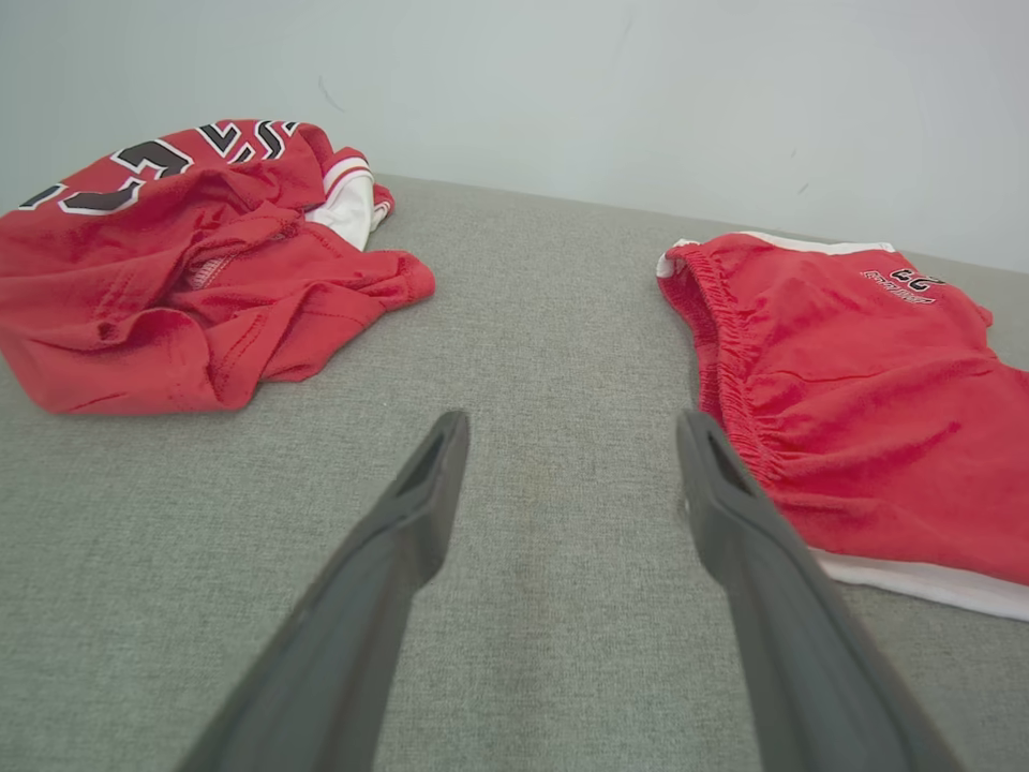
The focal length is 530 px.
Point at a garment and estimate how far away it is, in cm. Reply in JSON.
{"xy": [175, 280], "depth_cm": 26.6}
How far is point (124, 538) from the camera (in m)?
0.191
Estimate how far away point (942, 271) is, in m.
0.490
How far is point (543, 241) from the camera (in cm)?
37.9
